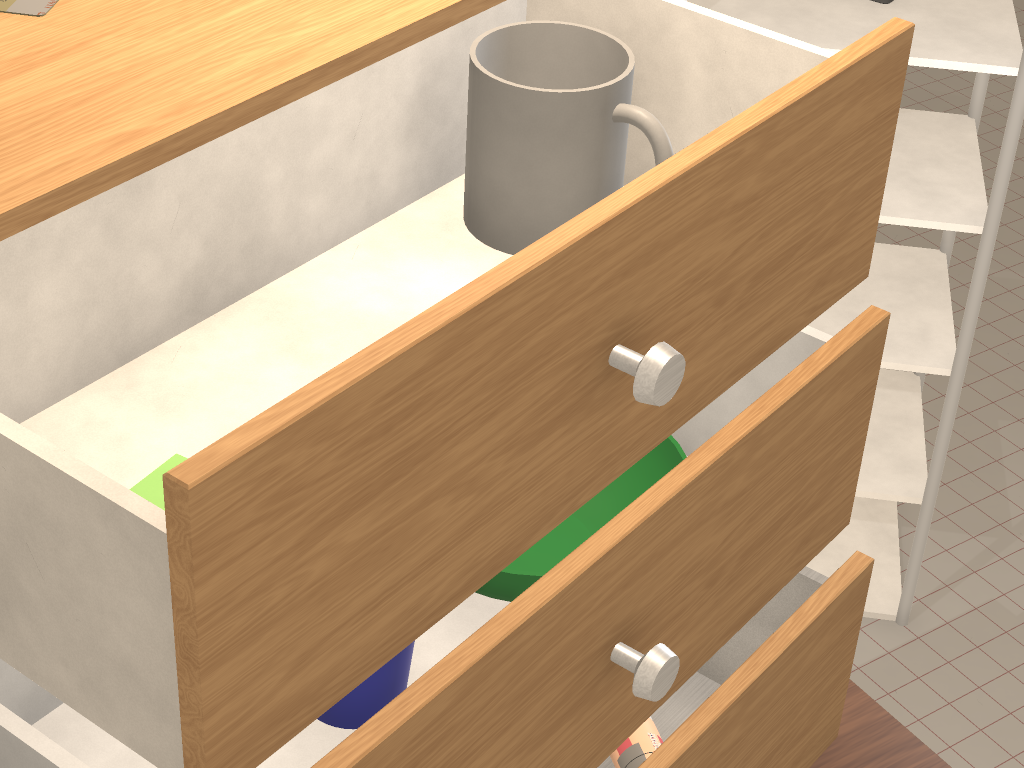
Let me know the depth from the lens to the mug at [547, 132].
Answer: 961 mm
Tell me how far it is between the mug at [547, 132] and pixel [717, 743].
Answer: 335 mm
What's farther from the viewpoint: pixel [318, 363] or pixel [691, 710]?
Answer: Pixel [691, 710]
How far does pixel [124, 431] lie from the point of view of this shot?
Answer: 861 mm
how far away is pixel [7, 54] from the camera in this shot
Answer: 815 mm
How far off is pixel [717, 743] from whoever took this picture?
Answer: 997 mm
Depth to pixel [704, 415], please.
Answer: 1114 mm
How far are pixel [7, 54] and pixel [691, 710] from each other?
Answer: 612 mm
